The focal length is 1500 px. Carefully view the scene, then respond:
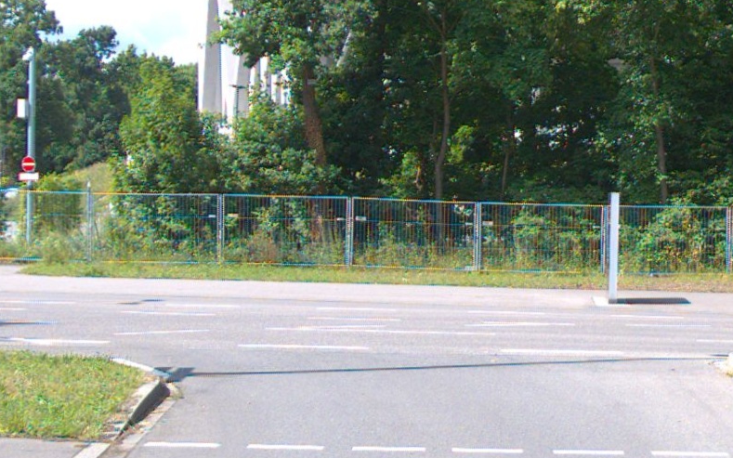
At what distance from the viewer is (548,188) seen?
44715mm

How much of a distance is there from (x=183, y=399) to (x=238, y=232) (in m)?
30.6

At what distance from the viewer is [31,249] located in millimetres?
44794

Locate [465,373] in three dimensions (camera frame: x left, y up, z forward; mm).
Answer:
(-988, -1384, 15063)

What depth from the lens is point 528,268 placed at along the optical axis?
136 feet

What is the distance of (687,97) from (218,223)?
14.0 m

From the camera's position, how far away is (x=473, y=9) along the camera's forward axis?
42.0m

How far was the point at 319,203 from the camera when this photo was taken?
44.0 metres

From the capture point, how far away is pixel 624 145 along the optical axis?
43.2 m

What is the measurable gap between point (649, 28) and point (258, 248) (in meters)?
12.5

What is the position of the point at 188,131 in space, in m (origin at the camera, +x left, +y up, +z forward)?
(4.97, 2.63, 43.58)

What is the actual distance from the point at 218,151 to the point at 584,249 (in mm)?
10830

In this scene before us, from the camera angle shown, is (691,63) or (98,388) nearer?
(98,388)

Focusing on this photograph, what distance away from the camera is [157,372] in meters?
14.8

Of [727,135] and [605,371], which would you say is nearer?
[605,371]

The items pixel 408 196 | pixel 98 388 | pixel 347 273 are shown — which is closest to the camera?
pixel 98 388

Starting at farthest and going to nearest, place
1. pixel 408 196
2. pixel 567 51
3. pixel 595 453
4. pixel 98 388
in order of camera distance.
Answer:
pixel 408 196 > pixel 567 51 > pixel 98 388 > pixel 595 453

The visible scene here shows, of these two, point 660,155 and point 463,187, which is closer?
point 660,155

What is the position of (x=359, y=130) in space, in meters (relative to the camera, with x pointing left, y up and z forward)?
(0.19, 2.83, 45.88)

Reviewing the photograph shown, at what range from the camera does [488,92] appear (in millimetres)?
47108

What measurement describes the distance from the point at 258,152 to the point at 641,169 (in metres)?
11.1

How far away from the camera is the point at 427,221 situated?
49381 millimetres

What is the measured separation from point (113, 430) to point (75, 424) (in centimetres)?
28
